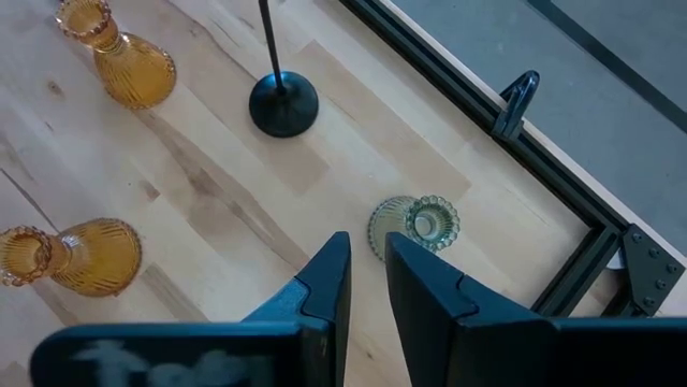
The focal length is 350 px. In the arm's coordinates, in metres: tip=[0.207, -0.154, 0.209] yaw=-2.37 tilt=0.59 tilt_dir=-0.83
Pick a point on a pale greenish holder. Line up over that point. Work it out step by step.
Pale greenish holder: at (423, 218)
Going straight down, the gripper lands at: (349, 268)
Gap right in the picture: about 0.050 m
Gap up in the picture: about 0.033 m
Picture right, in the arm's axes = (cos(yaw), sin(yaw)) = (cos(-2.37), sin(-2.37)) = (-0.717, -0.697)
Picture up, in the arm's axes = (-sin(yaw), cos(yaw)) = (0.697, -0.717)
Move = gap right * picture right + gap up * picture up = 0.050 * (-0.717, -0.697) + 0.033 * (0.697, -0.717) = (-0.013, -0.059) m
Goal = tip + move = (0.207, -0.154) + (-0.013, -0.059) = (0.194, -0.213) m
Length of the move = sqrt((-0.013)^2 + (-0.059)^2) = 0.060 m
Already lined up (within 0.02 m)? 0.060 >= 0.02, so no
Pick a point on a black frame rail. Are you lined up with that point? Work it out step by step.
Black frame rail: at (655, 270)
Going straight down, the gripper lands at: (349, 268)
Gap right in the picture: about 0.281 m
Gap up in the picture: about -0.002 m
Picture right, in the arm's axes = (cos(yaw), sin(yaw)) = (cos(-2.37), sin(-2.37)) = (-0.717, -0.697)
Picture up, in the arm's axes = (-sin(yaw), cos(yaw)) = (0.697, -0.717)
Move = gap right * picture right + gap up * picture up = 0.281 * (-0.717, -0.697) + (-0.002) * (0.697, -0.717) = (-0.203, -0.194) m
Goal = tip + move = (0.207, -0.154) + (-0.203, -0.194) = (0.004, -0.348) m
Length of the move = sqrt((-0.203)^2 + (-0.194)^2) = 0.281 m
Lined up (within 0.02 m)? 0.281 >= 0.02, so no
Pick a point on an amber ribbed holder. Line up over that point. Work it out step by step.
Amber ribbed holder: at (87, 257)
Going straight down, the gripper lands at: (349, 268)
Gap right in the picture: about -0.204 m
Gap up in the picture: about 0.006 m
Picture right, in the arm's axes = (cos(yaw), sin(yaw)) = (cos(-2.37), sin(-2.37)) = (-0.717, -0.697)
Picture up, in the arm's axes = (-sin(yaw), cos(yaw)) = (0.697, -0.717)
Move = gap right * picture right + gap up * picture up = -0.204 * (-0.717, -0.697) + 0.006 * (0.697, -0.717) = (0.150, 0.138) m
Goal = tip + move = (0.207, -0.154) + (0.150, 0.138) = (0.357, -0.016) m
Length of the move = sqrt(0.150^2 + 0.138^2) = 0.204 m
Already lined up (within 0.02 m)? 0.204 >= 0.02, so no
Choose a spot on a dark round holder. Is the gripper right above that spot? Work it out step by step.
Dark round holder: at (282, 111)
Going straight down, the gripper lands at: (349, 268)
Gap right in the picture: about -0.064 m
Gap up in the picture: about 0.147 m
Picture right, in the arm's axes = (cos(yaw), sin(yaw)) = (cos(-2.37), sin(-2.37)) = (-0.717, -0.697)
Picture up, in the arm's axes = (-sin(yaw), cos(yaw)) = (0.697, -0.717)
Move = gap right * picture right + gap up * picture up = -0.064 * (-0.717, -0.697) + 0.147 * (0.697, -0.717) = (0.148, -0.061) m
Goal = tip + move = (0.207, -0.154) + (0.148, -0.061) = (0.355, -0.215) m
Length of the move = sqrt(0.148^2 + (-0.061)^2) = 0.160 m
Lined up (within 0.02 m)? 0.160 >= 0.02, so no
